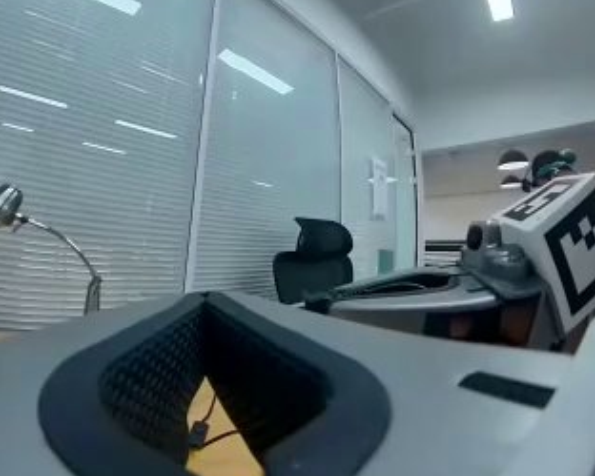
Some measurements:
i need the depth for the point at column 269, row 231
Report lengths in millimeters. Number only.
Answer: 1334
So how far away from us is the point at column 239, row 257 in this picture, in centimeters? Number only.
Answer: 119.0
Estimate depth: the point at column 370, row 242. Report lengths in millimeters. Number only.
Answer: 2301
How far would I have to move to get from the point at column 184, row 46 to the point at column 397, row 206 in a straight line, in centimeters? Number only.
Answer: 249.7
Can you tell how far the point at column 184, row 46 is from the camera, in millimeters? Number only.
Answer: 861
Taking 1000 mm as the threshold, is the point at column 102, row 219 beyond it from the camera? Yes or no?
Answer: No.
